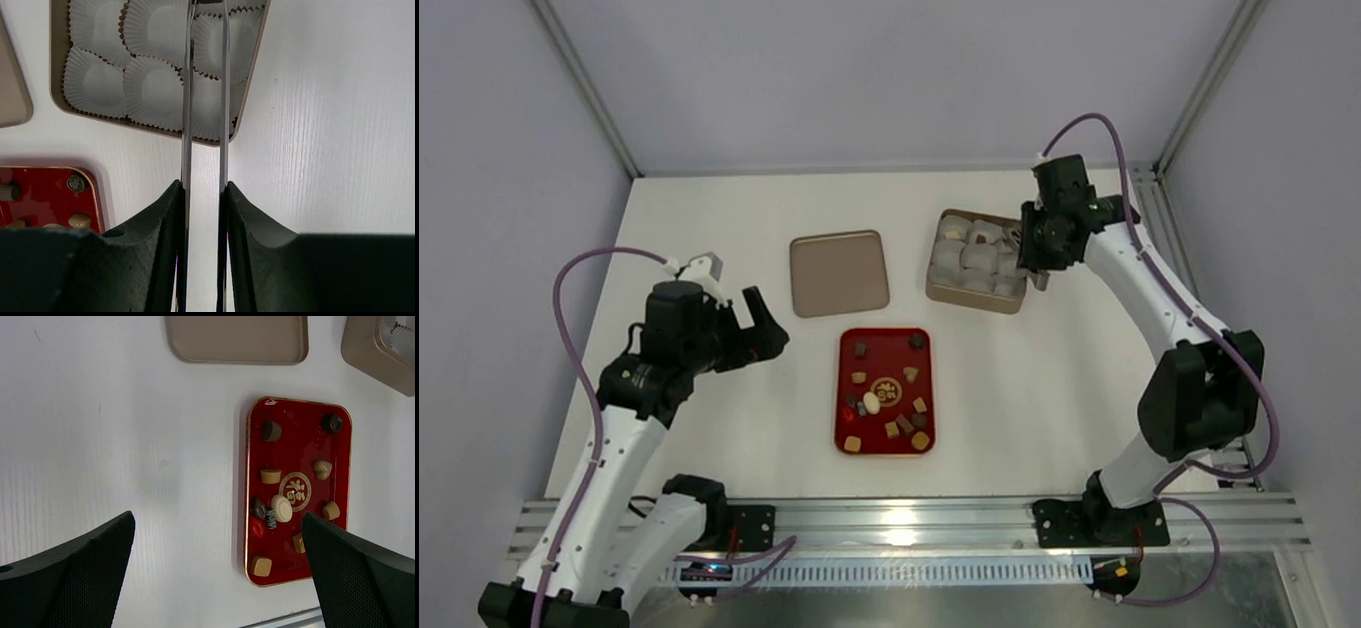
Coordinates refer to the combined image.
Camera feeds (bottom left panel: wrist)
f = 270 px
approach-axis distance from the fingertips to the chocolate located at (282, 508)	124 millimetres
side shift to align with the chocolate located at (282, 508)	right 81 millimetres
